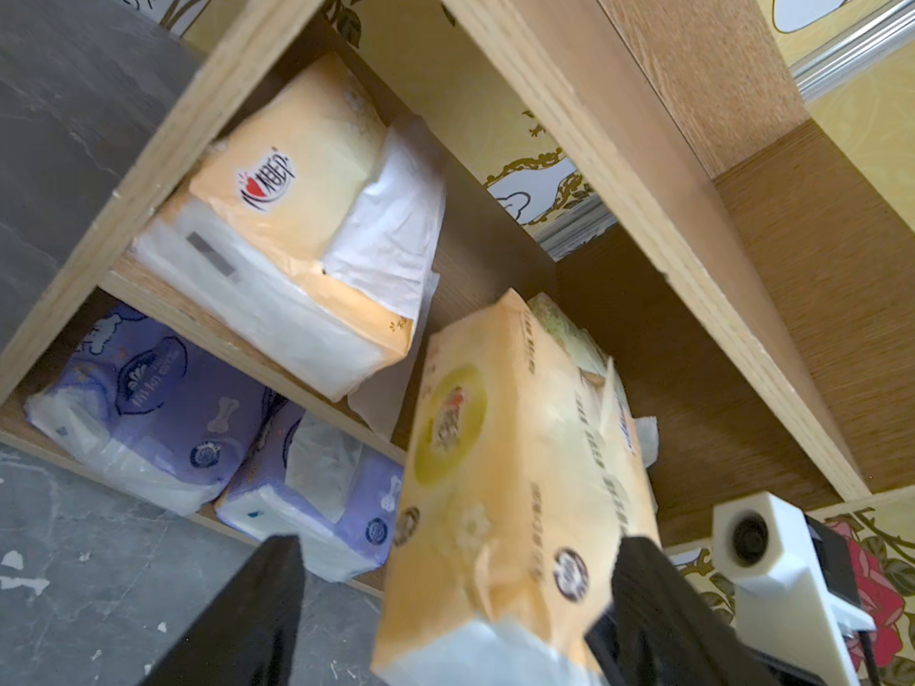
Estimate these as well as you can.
Horizontally in the frame, is the hand to the right or left of the cream tissue pack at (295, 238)?
1: right 2: left
Answer: 1
To avoid the cream tissue pack, does the gripper need to move down or up in the image?
1: down 2: up
Answer: 1
